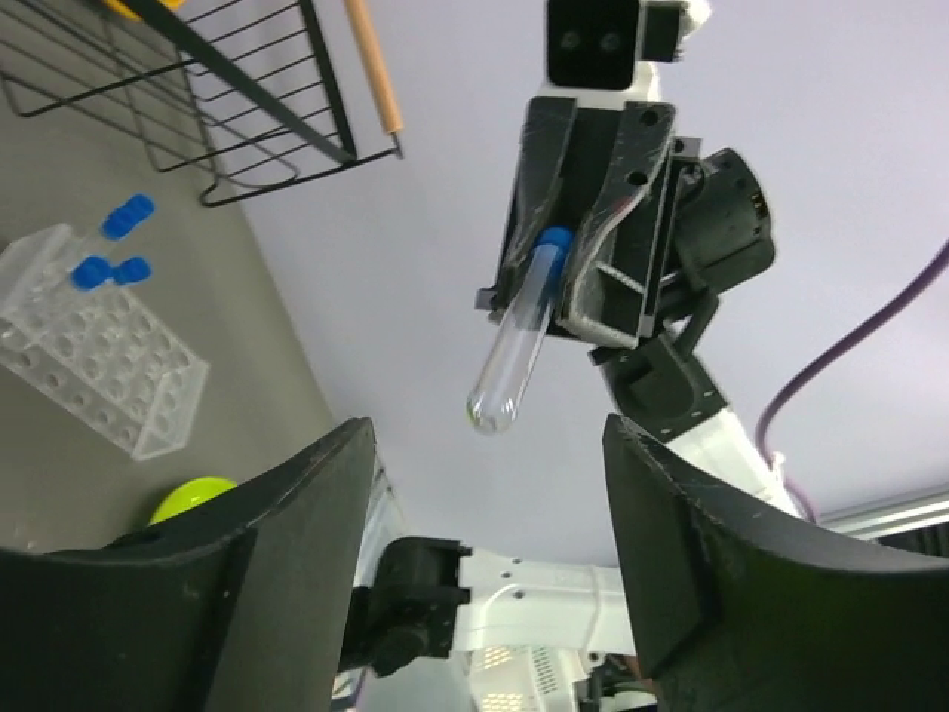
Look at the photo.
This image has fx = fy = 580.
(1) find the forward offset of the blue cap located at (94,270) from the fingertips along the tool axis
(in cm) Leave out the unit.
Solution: 12.4
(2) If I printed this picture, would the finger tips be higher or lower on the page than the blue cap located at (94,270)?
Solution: lower
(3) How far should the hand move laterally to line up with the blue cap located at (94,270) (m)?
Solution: 0.187 left
